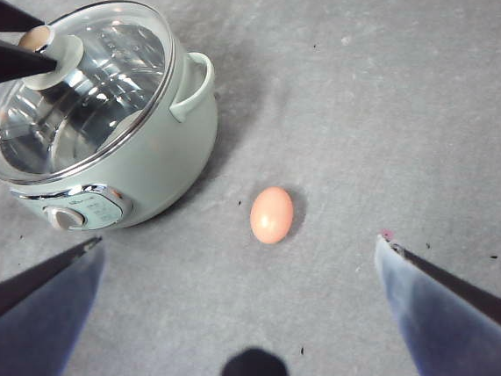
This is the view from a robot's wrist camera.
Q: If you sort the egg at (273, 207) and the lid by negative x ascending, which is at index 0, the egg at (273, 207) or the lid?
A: the egg
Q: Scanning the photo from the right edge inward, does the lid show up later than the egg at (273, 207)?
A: yes
